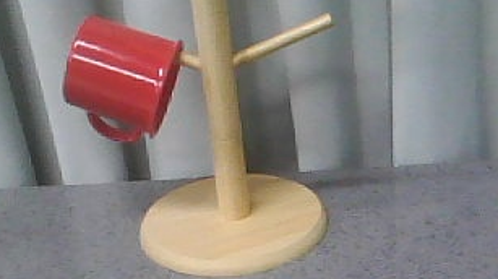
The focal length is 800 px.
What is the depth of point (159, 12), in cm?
66.2
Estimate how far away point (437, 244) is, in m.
0.61
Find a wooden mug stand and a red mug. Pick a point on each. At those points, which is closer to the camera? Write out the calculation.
Wooden mug stand: at (234, 224), depth ≈ 62.9 cm
Red mug: at (122, 70), depth ≈ 54.5 cm
Depths: 54.5 < 62.9
Answer: red mug
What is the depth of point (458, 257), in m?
0.60
